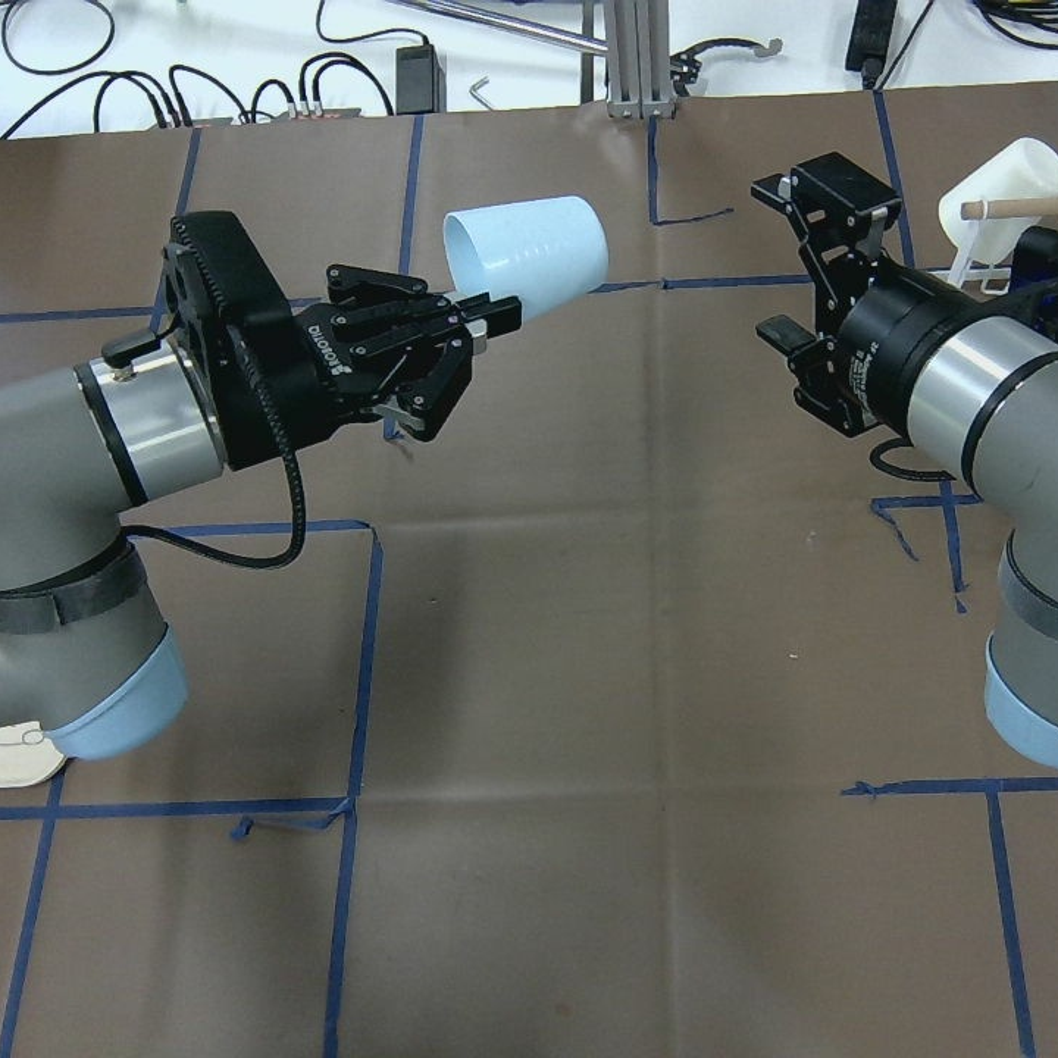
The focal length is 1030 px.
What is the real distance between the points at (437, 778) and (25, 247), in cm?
71.3
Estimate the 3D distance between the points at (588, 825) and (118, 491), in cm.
42.9
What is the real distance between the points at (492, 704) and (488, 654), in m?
0.041
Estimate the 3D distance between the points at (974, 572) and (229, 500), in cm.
64.6
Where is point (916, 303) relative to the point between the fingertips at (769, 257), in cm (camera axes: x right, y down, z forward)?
5.4, 5.6, -12.9
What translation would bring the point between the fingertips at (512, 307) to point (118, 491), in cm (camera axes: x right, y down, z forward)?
-17.8, 11.3, -11.0
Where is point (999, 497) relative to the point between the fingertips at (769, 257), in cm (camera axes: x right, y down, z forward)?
7.9, 15.0, -17.0
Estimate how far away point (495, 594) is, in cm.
86.3
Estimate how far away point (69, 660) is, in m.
0.510
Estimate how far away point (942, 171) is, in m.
1.023
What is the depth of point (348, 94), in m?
1.213
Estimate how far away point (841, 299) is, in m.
0.541
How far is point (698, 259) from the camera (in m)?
0.991
